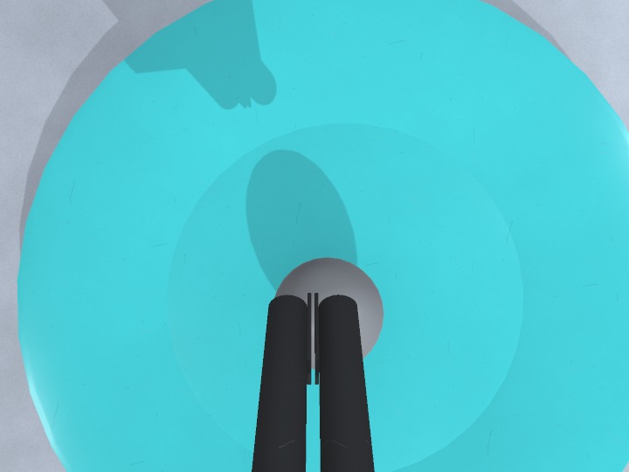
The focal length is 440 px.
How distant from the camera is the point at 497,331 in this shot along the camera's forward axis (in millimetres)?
191

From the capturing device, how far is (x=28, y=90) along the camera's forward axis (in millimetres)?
189

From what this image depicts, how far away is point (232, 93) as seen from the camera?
18.0 cm

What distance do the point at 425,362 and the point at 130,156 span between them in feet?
0.500

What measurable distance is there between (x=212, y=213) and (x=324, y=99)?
0.223 ft

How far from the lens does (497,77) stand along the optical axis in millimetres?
179

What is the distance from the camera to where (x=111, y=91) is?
17.4 centimetres

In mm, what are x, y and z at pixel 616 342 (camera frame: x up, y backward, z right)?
(-45, -184, 127)

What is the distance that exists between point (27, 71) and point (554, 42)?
0.229 metres

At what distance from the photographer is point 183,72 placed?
0.176m

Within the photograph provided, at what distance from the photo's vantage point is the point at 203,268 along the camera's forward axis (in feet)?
0.619

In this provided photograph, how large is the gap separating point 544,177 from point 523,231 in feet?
0.078

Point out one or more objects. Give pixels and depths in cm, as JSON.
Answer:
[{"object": "plate", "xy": [367, 177], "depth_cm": 18.8}, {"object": "ball", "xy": [337, 282], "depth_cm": 15.2}]

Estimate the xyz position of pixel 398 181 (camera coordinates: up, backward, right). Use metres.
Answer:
(0.024, -0.188, 0.036)

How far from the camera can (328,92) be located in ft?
0.600
